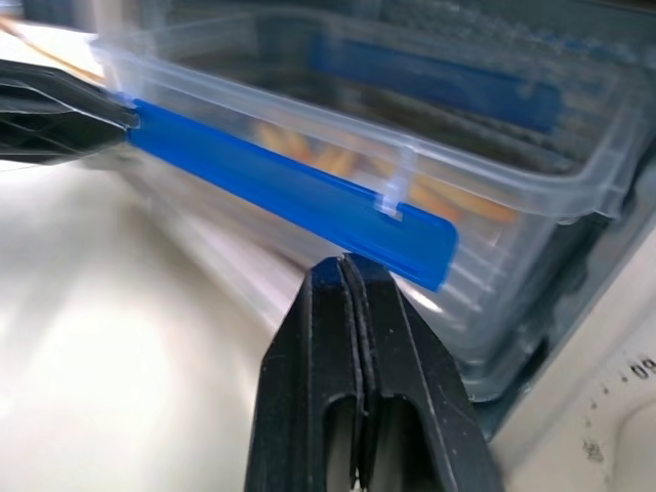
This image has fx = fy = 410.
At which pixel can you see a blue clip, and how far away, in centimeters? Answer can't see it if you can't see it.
(293,196), 12.0 cm
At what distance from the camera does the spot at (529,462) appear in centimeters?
10.9 cm
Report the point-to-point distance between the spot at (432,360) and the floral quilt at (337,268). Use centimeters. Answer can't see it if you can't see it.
can't see it
